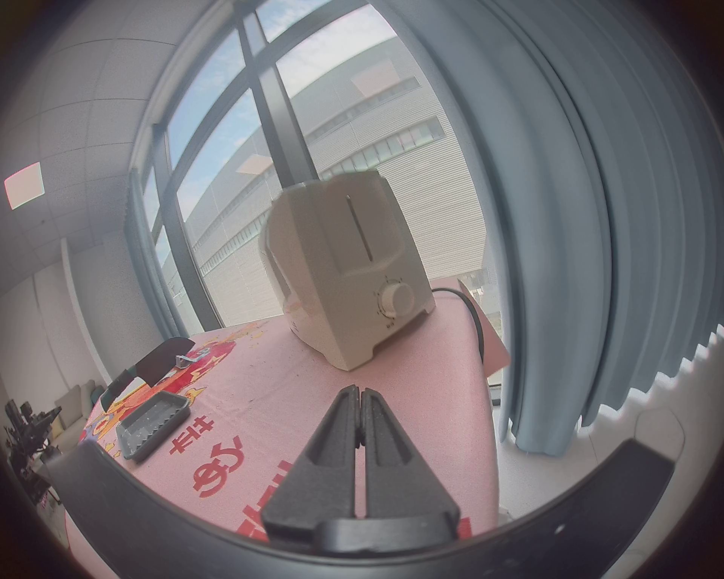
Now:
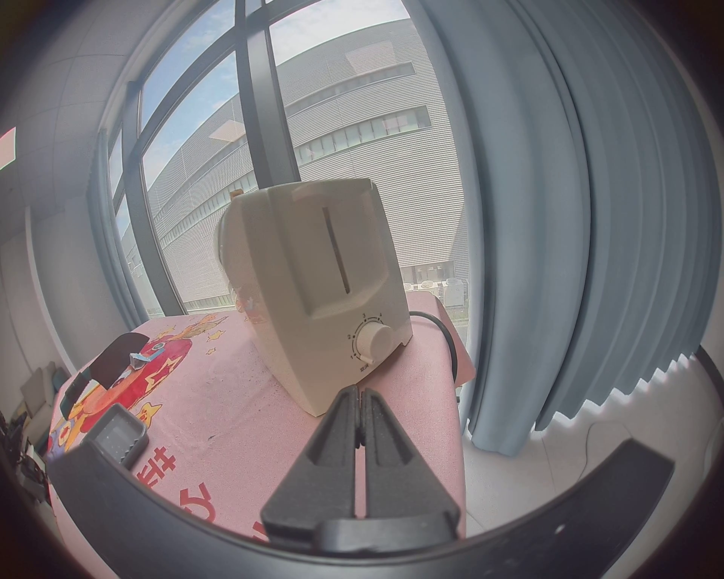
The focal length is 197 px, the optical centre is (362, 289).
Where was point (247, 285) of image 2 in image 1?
[293, 253]
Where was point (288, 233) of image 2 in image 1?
[322, 213]
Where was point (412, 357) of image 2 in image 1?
[435, 320]
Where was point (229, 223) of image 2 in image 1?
[279, 210]
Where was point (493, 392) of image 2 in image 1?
[532, 386]
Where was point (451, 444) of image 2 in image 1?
[472, 377]
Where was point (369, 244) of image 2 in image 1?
[385, 223]
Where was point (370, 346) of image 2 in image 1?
[392, 300]
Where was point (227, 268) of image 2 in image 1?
[275, 250]
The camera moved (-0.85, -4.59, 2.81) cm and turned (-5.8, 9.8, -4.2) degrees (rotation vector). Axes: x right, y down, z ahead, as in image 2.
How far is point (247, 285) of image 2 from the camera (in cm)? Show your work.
In image 1: (293, 253)
Lens distortion: too large to triangulate
Estimated depth ≈ 10.8 cm
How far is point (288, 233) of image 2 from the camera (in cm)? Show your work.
In image 1: (322, 213)
Lens distortion: small
With the camera's turn undone = (322, 213) rotated by (5.8, -9.8, 4.2) degrees = (290, 180)
Disparity in y = 180 − 233 = -53 px
Pixels from centre = 180 − 289 = -109 px
Depth = (focal length × move down − pixels from centre × move ahead) / disparity = (197 × (-4.59) − (-109) × 2.81) / (-53) = (-904.23 − (-306.29)) / (-53) = -597.94 / (-53) = 11.3 cm
